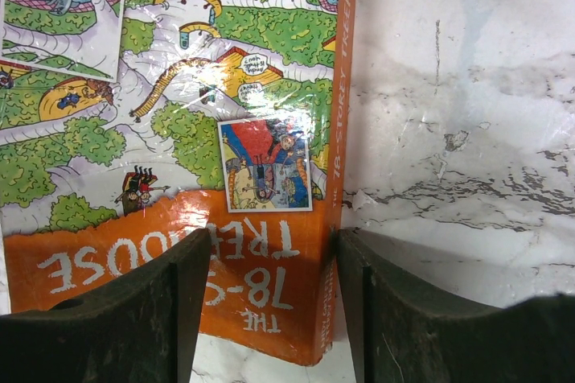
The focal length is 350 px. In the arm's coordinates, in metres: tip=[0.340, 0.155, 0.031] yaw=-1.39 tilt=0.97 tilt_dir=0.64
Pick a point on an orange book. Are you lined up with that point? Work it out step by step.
Orange book: pixel (165, 153)
Spot straight below the gripper: (271, 235)
Gap right in the image ≈ -0.029 m
Gap up in the image ≈ 0.035 m
Image right, in the arm's axes = (cos(yaw), sin(yaw)) = (cos(-1.39), sin(-1.39)) = (0.180, -0.984)
Image up, in the arm's axes = (-sin(yaw), cos(yaw)) = (0.984, 0.180)
Move = gap right × image right + gap up × image up = -0.029 × (0.180, -0.984) + 0.035 × (0.984, 0.180) = (0.029, 0.035) m
Target = tip + move = (0.340, 0.155) + (0.029, 0.035) = (0.369, 0.190) m
Distance to move = √(0.029² + 0.035²) = 0.045 m
Lined up (within 0.02 m)? 0.045 ≥ 0.02, so no
